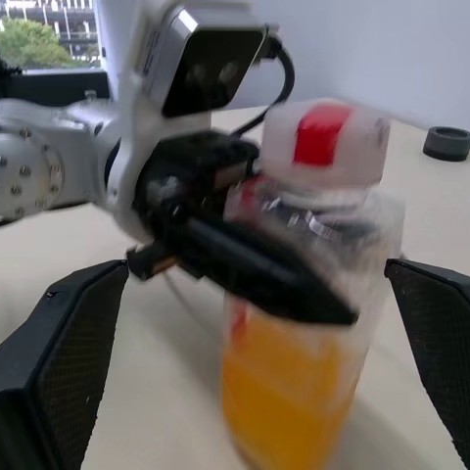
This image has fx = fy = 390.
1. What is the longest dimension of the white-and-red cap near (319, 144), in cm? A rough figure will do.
4
